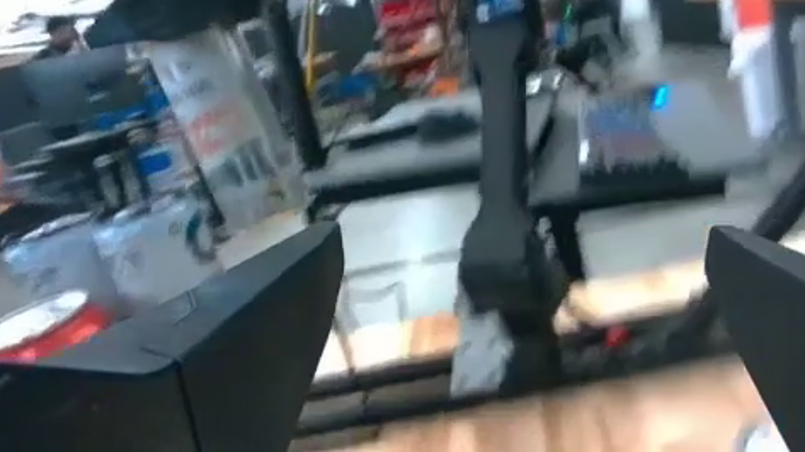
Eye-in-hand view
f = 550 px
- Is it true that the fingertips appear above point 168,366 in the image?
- Yes.
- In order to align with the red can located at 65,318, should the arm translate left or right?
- Left.
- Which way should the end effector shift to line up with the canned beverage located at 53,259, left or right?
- Left.
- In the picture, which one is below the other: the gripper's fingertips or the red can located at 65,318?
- The red can located at 65,318.
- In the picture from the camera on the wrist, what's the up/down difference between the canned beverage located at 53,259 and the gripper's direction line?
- Down 4.3 in.
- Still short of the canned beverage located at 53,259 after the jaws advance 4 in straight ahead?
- Yes.
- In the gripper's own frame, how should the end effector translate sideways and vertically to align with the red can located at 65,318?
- Left 8.6 in; down 4.7 in.
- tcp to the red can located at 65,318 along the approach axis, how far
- 5.3 in.
